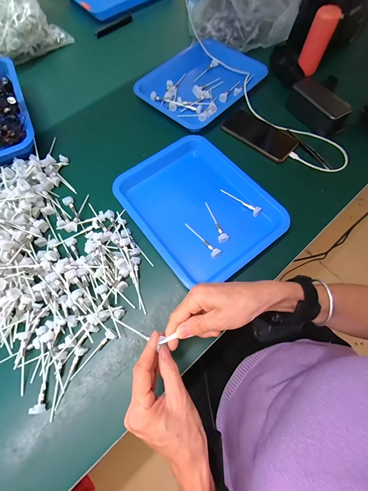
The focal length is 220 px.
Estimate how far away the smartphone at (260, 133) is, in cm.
48.8
